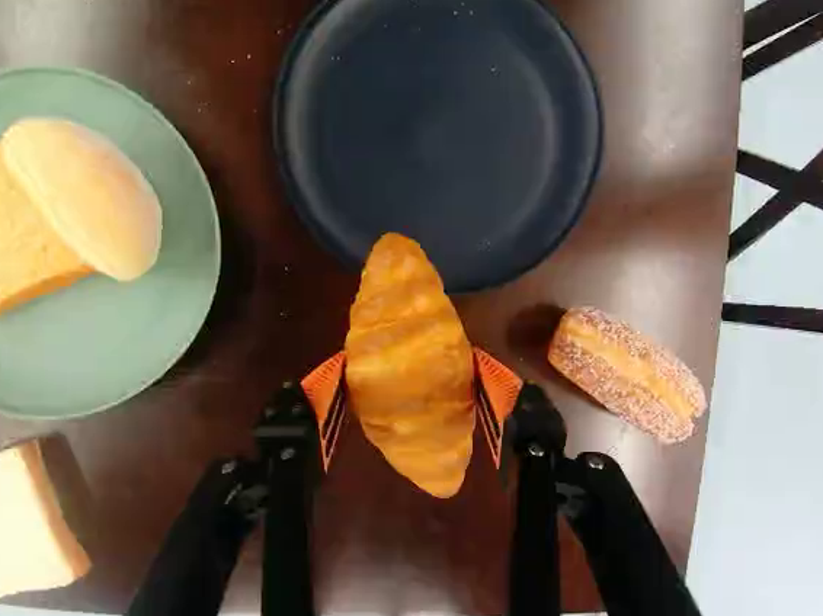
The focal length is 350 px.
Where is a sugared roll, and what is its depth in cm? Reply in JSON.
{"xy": [630, 375], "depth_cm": 25.1}
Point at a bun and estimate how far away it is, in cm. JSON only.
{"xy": [83, 196], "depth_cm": 21.0}
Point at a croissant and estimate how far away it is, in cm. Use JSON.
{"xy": [413, 369], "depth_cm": 15.8}
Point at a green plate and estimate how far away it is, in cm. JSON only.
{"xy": [149, 339], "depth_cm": 26.6}
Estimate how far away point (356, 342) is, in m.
0.166
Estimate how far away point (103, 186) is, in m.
0.213
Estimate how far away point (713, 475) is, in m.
1.147
